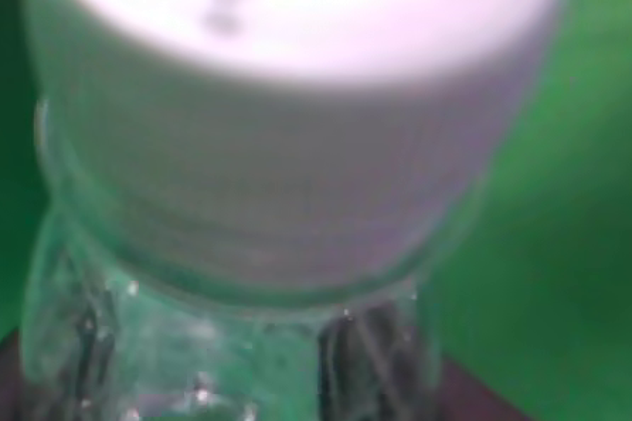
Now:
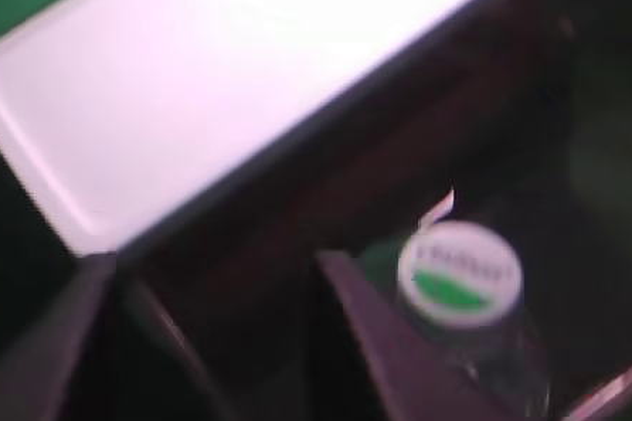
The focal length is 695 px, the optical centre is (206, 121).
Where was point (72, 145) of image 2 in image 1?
out of view
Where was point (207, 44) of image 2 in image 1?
out of view
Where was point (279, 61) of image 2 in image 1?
out of view
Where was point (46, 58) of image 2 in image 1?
out of view
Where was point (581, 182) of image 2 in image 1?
out of view
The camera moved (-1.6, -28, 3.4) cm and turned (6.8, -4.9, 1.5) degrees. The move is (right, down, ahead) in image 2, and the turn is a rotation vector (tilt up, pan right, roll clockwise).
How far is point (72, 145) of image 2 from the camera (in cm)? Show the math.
Same point in image 1: out of view, so can't triangulate
Depth: about 40.1 cm
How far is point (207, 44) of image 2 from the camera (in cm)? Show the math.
Same point in image 1: out of view, so can't triangulate
Depth: about 43.0 cm
